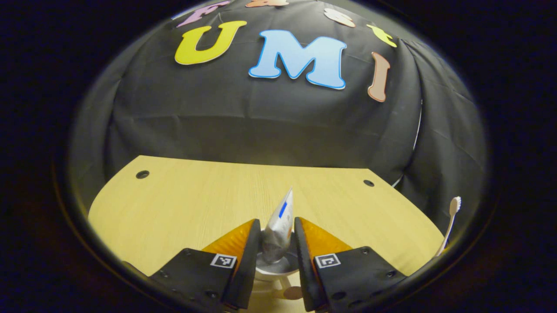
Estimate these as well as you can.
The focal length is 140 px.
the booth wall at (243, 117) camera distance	49.8 cm.
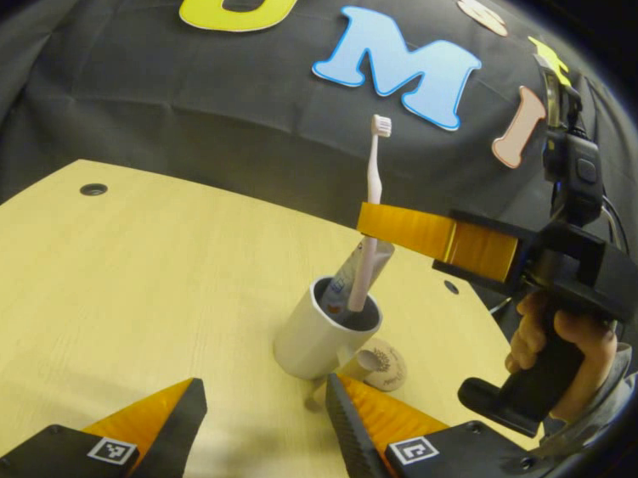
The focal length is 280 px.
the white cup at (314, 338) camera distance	22.6 cm.
